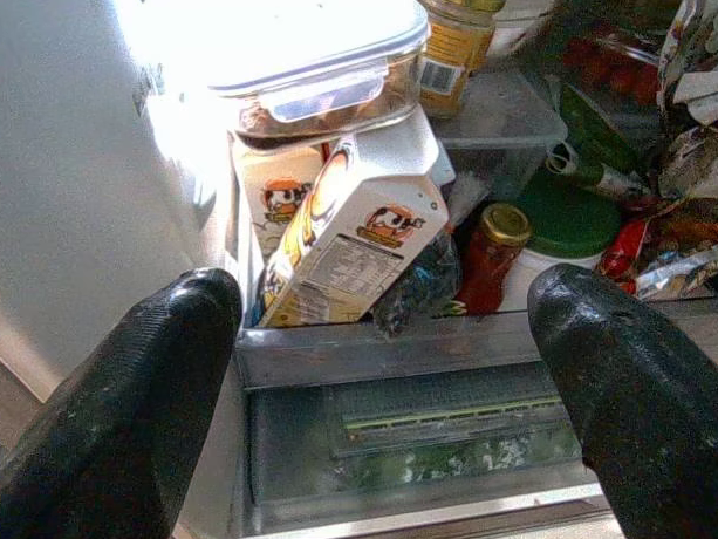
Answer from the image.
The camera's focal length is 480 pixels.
Q1. What distance is the milk carton at (351,234) from the camera at (mm)? A rough figure will do. Answer in JSON.
A1. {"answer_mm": 311}

Q2. Which of the two, the point at (8,199) or the gold lid at (506,223), is further from the camera? Answer in JSON.
A2. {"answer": "gold lid at (506,223)"}

Q3. distance from camera to the point at (360,313) (mm)? A rough figure will do. Answer in JSON.
A3. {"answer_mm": 376}

Q4. I want the one farther from the camera, the point at (132,28) or the point at (593,18). Answer in JSON.
A4. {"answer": "point at (593,18)"}

Q5. Estimate the camera's range to the point at (428,357). In mm, please. A rough figure will do. Answer in JSON.
A5. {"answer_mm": 449}

